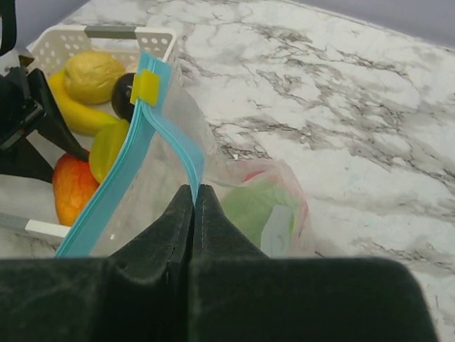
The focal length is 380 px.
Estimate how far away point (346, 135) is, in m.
0.460
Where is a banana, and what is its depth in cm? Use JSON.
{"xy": [86, 120], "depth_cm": 49.6}
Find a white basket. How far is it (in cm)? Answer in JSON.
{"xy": [12, 202], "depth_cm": 47.2}
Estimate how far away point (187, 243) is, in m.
0.092
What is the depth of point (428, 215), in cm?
38.6
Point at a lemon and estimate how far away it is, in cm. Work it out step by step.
Location: (91, 70)
Opposite edges: (77, 101), (104, 52)
Size in the image = √((104 − 77)² + (101 − 52)²) = 56 px
Real size ≈ 7.7 cm
Distance from the camera = focal length × real size ÷ size in the image = 380 × 7.7 ÷ 56 = 52.2 cm
